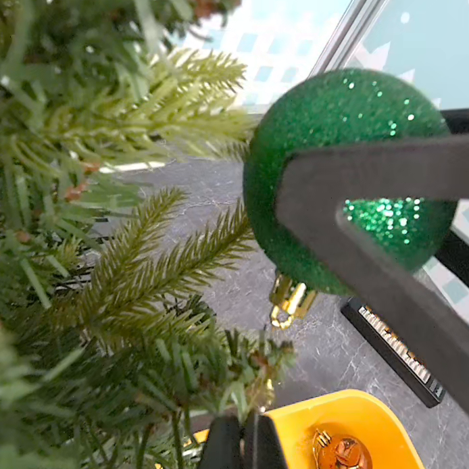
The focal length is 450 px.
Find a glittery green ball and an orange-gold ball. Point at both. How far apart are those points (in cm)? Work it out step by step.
Glittery green ball: pixel (346, 107), depth ≈ 10.7 cm
Orange-gold ball: pixel (346, 467), depth ≈ 39.5 cm
Offset in the image plane ≈ 23.0 cm
Depth offset = 39.5 − 10.7 = 28.8 cm
Total distance = √(offset in the image plane² + depth offset²) = √(23.0² + 28.8²) = 36.9 cm
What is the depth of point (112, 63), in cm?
7.5
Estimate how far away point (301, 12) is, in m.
0.670
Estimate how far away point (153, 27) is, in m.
0.064
